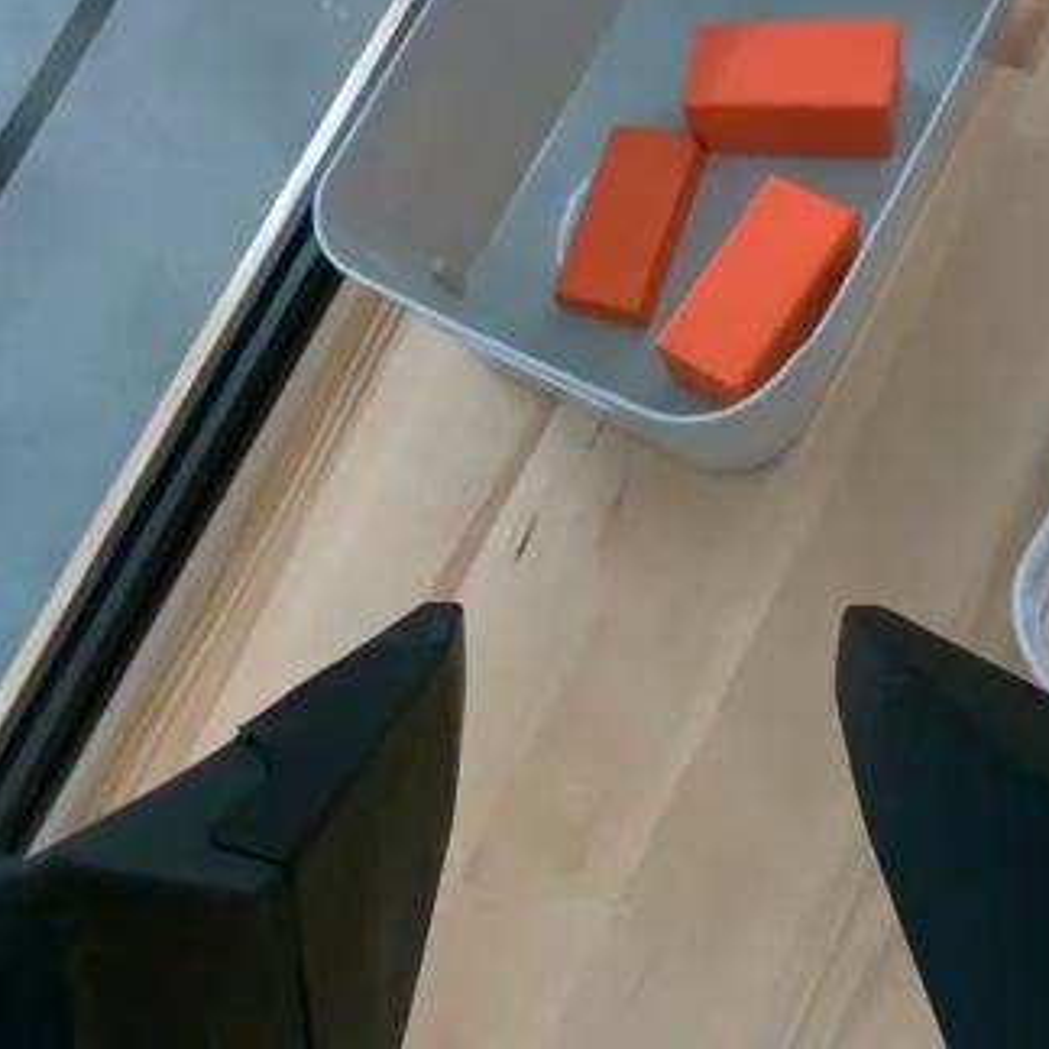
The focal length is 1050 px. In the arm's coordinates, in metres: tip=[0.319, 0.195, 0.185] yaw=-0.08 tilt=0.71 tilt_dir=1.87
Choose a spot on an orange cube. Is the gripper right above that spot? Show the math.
Orange cube: at (755, 302)
Going straight down, the gripper lands at: (832, 747)
Offset right in the picture ≈ -0.010 m
Offset up in the picture ≈ 0.119 m
Picture right, in the arm's axes = (cos(yaw), sin(yaw)) = (cos(-0.08), sin(-0.08)) = (0.997, -0.080)
Picture up, in the arm's axes = (-sin(yaw), cos(yaw)) = (0.080, 0.997)
Move = offset right * picture right + offset up * picture up = -0.010 * (0.997, -0.080) + 0.119 * (0.080, 0.997) = (0.000, 0.119) m
New position = tip + move = (0.319, 0.195) + (0.000, 0.119) = (0.319, 0.314) m
Distance to move = sqrt(0.000^2 + 0.119^2) = 0.119 m
Lined up (within 0.02 m)? 0.119 >= 0.02, so no
